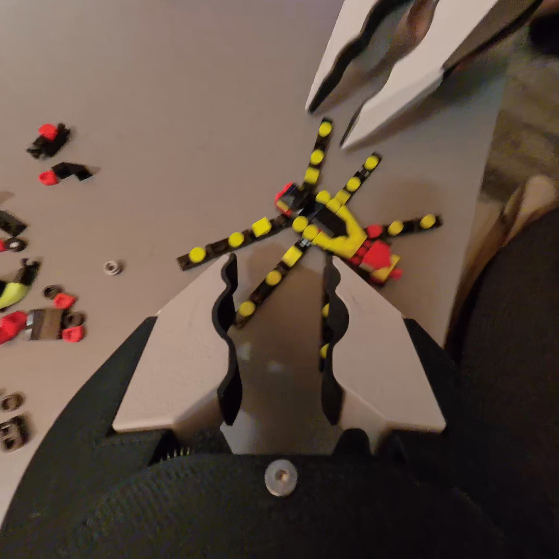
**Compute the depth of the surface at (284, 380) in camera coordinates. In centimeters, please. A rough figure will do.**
16

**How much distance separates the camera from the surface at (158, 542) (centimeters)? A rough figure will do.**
4

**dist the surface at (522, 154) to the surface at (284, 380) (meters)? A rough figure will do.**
1.65

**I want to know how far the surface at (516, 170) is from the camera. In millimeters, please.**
1207

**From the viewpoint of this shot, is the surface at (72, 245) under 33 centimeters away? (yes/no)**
Yes

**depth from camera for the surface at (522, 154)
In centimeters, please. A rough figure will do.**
124

